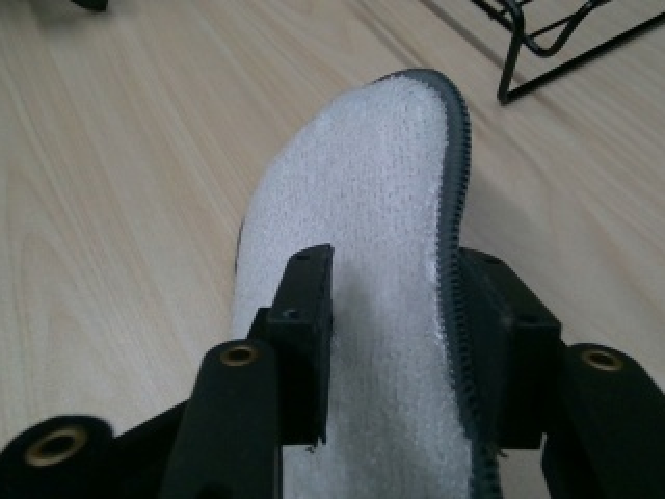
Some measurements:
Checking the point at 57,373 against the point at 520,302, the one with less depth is the point at 520,302.
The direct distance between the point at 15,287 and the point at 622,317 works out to 0.227 metres.
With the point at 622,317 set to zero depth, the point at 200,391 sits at -0.087 metres.
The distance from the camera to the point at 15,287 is 0.183 metres.
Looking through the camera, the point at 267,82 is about 0.223 metres away.
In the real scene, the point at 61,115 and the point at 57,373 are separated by 0.135 metres, point to point.
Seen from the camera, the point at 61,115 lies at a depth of 0.230 metres.
